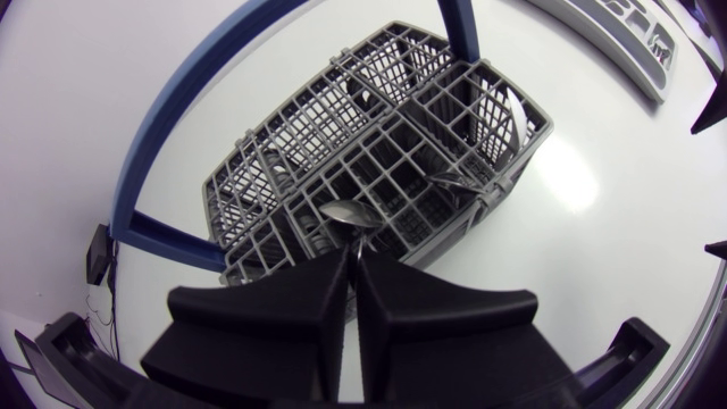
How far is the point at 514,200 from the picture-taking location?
0.684 feet

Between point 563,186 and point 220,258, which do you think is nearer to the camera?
point 220,258

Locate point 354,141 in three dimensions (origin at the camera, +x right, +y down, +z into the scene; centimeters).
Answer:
(0.1, -2.5, 14.8)

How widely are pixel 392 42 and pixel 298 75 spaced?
0.829ft

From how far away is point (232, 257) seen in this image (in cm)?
15.3

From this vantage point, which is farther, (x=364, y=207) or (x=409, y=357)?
(x=364, y=207)

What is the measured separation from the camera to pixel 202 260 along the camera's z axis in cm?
13.7

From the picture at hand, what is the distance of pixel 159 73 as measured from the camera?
39.8cm

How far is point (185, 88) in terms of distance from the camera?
0.068m

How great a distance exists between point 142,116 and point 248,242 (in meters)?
0.550

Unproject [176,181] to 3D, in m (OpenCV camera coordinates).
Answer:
(-0.350, -0.008, 0.427)

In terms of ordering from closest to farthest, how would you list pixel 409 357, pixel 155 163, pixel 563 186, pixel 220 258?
pixel 409 357 < pixel 220 258 < pixel 563 186 < pixel 155 163

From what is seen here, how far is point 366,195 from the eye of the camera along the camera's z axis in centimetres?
13.3

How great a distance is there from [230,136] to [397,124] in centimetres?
34.7

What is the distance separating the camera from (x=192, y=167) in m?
0.415

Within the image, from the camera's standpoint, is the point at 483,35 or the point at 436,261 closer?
the point at 436,261

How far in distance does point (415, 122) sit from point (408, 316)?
122 mm

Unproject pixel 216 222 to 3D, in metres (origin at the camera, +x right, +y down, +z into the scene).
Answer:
(-0.102, 0.028, 0.172)

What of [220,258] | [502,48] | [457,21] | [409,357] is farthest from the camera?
[502,48]

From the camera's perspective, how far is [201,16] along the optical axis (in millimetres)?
363

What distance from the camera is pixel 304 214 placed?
15.0 cm

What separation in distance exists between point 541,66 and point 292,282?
1.163 feet

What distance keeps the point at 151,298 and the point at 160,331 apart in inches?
2.86
